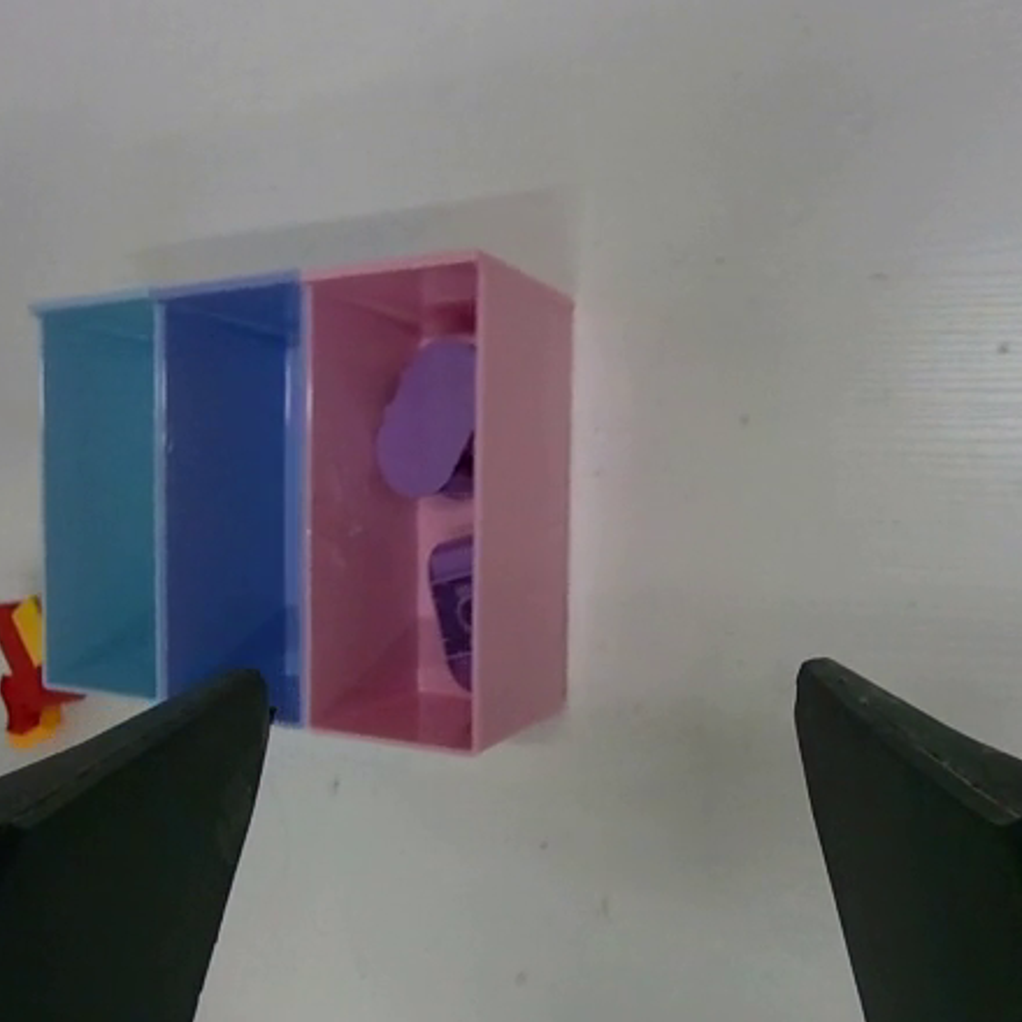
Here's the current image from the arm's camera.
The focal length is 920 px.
Facing the same way as the lens, would the periwinkle bin at pixel (249,540) be off to your right or left? Format: JSON
=> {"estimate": "left"}
In a 1x2 grid whose cells are indexed by increasing x, which cell contains the periwinkle bin at pixel (249,540), column 0 or column 1? Format: JSON
=> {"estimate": "column 0"}
